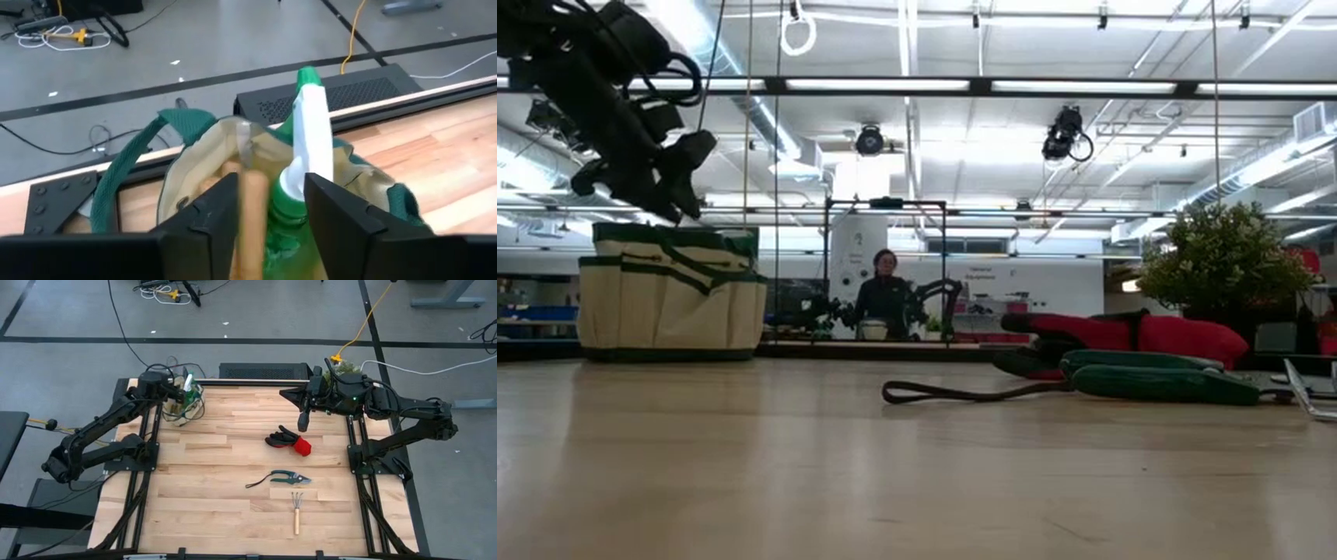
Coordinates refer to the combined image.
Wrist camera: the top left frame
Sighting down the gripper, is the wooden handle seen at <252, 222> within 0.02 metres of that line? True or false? false
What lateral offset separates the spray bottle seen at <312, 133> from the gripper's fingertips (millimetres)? right 24 millimetres
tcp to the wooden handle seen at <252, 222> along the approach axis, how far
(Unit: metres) 0.025 metres
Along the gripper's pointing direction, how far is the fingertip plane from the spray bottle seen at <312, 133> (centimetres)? 3.9 centimetres
